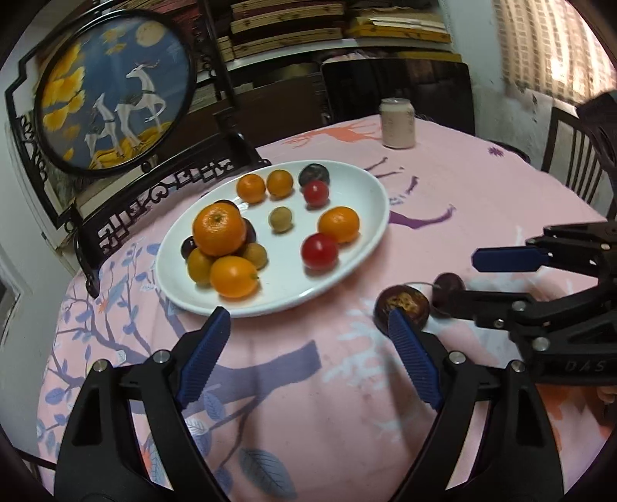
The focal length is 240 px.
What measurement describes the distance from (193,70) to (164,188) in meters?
0.22

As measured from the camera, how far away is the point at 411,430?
97mm

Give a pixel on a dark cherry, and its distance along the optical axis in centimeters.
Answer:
(449, 284), 14.4 centimeters

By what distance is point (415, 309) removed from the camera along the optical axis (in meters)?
0.14

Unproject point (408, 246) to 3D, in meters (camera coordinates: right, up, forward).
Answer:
(0.093, -0.002, 0.208)

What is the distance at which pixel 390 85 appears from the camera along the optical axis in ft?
3.11

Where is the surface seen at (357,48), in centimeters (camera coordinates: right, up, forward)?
(25.9, 103.4, 91.3)

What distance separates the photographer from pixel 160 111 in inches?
11.59

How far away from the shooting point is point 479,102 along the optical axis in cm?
100.3

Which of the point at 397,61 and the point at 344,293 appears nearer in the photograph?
the point at 344,293

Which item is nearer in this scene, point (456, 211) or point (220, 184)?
point (456, 211)

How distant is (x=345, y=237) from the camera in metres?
0.20

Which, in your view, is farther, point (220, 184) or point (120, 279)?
point (220, 184)

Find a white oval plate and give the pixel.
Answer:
(370, 231)

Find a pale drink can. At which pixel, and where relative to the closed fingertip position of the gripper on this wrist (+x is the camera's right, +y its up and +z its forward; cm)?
(397, 123), offset (15.4, 24.4, 22.2)

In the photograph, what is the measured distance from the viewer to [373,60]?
837 mm

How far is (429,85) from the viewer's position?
1110 millimetres

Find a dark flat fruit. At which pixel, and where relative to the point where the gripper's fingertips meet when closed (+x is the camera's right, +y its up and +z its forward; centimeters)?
(408,301), offset (6.7, -0.3, 1.5)

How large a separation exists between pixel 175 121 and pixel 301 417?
0.44 meters

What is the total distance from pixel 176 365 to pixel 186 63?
448mm

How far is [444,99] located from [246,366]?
173.7 centimetres
